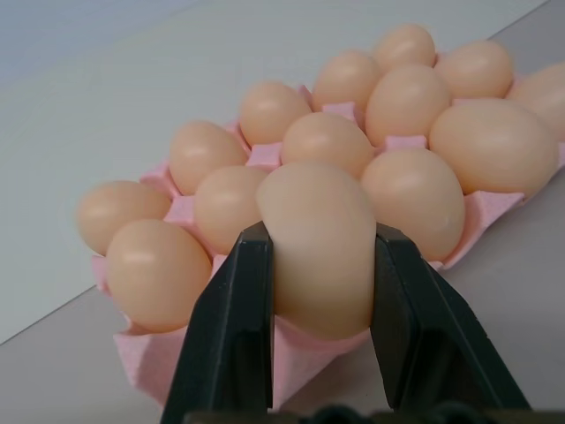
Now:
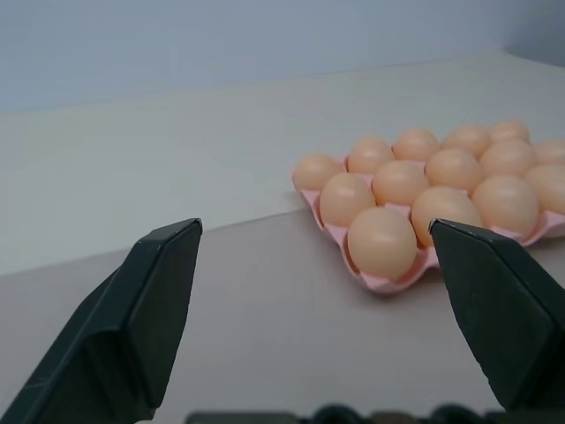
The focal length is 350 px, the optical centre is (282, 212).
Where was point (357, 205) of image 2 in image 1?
[162, 278]
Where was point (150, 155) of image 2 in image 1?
out of view
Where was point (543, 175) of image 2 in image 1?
[459, 123]
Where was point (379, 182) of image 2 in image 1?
[199, 214]
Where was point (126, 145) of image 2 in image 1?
out of view
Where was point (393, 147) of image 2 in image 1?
[239, 124]
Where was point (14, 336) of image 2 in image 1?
out of view
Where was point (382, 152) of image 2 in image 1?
[212, 144]
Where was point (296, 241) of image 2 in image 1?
[109, 339]
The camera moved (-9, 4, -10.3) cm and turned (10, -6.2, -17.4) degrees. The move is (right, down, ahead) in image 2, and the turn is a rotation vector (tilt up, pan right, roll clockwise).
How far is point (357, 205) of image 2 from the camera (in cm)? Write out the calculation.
In image 1: (162, 278)
Lens distortion: small
With the camera's turn undone = (162, 278) rotated by (-10, 6.2, 17.4) degrees = (175, 305)
Parallax in x = 175 − 357 = -182 px
Pixels from centre = 175 − 282 = -107 px
Depth = (focal length × move right − pixels from centre × move ahead) / parallax = (350 × (-9) − (-107) × (-10.3)) / (-182) = (-3150 − 1102.1) / (-182) = -4252.1 / (-182) = 23.4 cm
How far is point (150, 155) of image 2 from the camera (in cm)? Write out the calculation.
In image 1: out of view, so can't triangulate
Depth ≈ 38.1 cm
